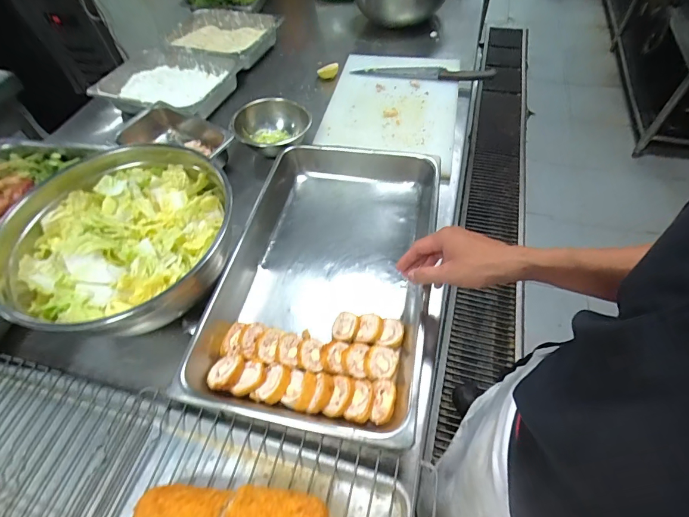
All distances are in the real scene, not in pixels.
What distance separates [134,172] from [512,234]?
1.756 metres

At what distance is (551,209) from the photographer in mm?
2008

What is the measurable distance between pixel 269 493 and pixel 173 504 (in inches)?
3.96

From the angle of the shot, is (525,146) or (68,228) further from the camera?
(525,146)

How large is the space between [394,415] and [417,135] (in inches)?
24.29

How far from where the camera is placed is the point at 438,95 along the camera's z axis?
0.954 m

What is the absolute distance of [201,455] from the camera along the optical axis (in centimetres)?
48.4

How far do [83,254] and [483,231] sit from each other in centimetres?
178.2

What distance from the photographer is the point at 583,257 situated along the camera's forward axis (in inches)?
16.42

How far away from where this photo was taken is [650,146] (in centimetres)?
214.2

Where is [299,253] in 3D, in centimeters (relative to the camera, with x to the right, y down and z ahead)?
(-8.3, -0.9, 69.5)

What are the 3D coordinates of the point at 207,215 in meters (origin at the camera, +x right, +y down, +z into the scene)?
(-0.234, -0.073, 0.642)

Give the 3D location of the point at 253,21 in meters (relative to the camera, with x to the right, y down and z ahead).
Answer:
(-0.315, -0.818, 1.292)

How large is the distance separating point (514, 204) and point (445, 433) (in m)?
1.294

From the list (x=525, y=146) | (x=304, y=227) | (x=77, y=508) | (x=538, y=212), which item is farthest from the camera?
(x=525, y=146)

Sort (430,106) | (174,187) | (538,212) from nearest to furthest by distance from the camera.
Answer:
(174,187)
(430,106)
(538,212)

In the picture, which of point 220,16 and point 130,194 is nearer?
point 130,194

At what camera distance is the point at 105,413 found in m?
0.513

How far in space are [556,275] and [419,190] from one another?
0.370 metres

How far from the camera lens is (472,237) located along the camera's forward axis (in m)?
0.451

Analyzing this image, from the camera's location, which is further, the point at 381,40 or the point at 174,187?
the point at 381,40

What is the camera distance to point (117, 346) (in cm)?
59.7

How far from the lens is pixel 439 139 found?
0.847 metres
